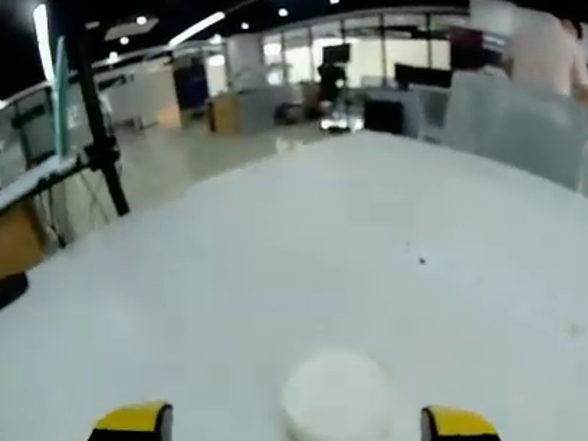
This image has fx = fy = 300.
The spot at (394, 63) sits 440 cm from the camera.
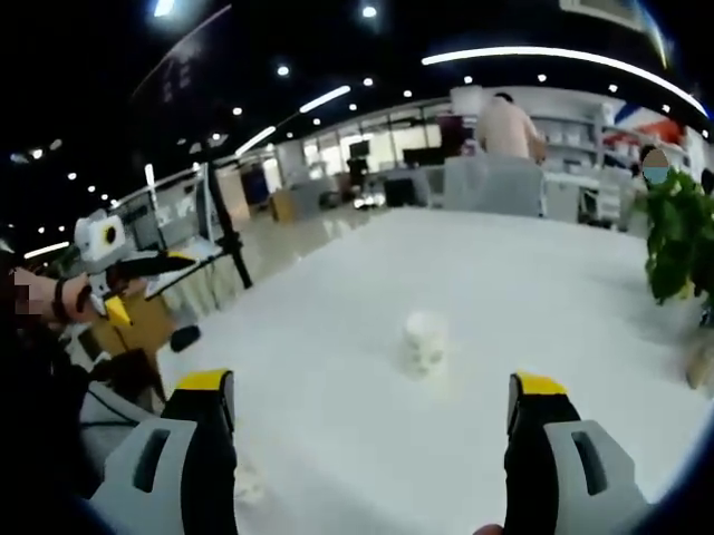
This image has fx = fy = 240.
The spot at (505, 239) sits 66 cm from the camera.
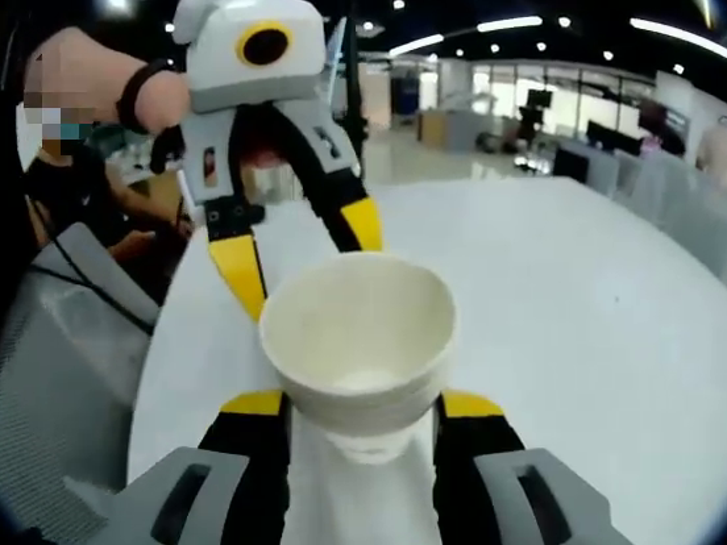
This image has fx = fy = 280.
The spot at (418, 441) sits 17 cm from the camera.
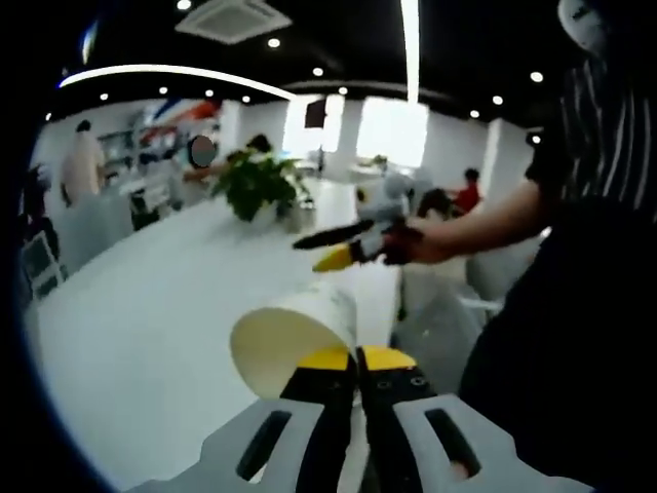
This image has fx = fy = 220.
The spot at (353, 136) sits 495 cm from the camera.
